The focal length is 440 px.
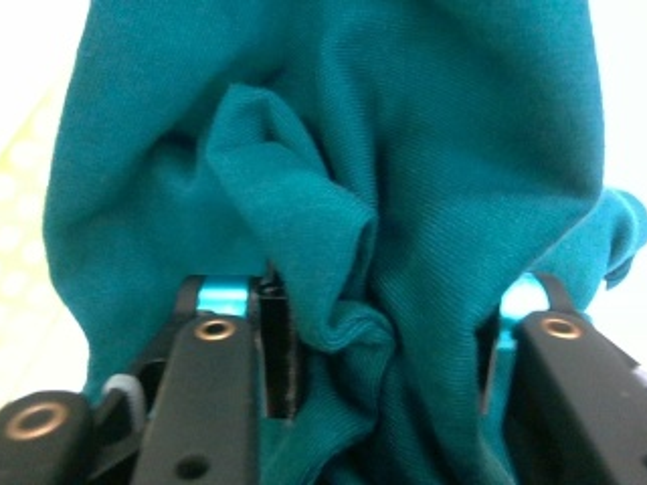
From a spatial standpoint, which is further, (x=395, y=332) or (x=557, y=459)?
(x=395, y=332)

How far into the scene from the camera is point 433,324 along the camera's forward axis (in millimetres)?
78

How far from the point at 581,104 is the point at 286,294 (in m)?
0.06

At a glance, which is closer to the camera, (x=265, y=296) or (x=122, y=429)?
(x=122, y=429)

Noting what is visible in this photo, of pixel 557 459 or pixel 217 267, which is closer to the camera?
pixel 557 459

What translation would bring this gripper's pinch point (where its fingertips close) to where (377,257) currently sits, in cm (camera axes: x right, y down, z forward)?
(0.4, -0.3, -2.6)

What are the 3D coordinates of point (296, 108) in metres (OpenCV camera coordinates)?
(-0.005, -0.027, 0.087)

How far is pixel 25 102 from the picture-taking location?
0.854 feet

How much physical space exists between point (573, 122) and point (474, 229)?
0.073 feet

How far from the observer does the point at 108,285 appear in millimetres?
99

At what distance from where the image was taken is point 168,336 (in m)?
0.08

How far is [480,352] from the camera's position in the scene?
7.7 cm

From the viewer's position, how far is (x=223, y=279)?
0.09m

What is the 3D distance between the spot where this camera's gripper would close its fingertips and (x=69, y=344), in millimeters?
166

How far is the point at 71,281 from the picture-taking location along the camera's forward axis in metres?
0.10

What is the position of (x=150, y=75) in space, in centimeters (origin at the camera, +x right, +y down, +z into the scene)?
(-3.1, -3.0, 7.9)

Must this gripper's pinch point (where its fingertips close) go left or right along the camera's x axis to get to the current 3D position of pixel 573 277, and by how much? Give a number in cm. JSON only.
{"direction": "right", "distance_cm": 4.6}

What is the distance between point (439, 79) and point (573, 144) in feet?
0.08

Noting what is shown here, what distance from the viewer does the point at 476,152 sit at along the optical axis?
3.06 inches

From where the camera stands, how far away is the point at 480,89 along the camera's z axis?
0.07 metres

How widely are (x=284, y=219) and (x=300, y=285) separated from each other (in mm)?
12

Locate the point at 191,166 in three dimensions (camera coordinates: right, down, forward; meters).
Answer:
(-0.028, -0.016, 0.093)

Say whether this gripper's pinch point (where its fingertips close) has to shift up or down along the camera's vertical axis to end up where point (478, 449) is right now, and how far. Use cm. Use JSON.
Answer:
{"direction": "down", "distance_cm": 3.1}

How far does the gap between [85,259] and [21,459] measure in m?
0.06
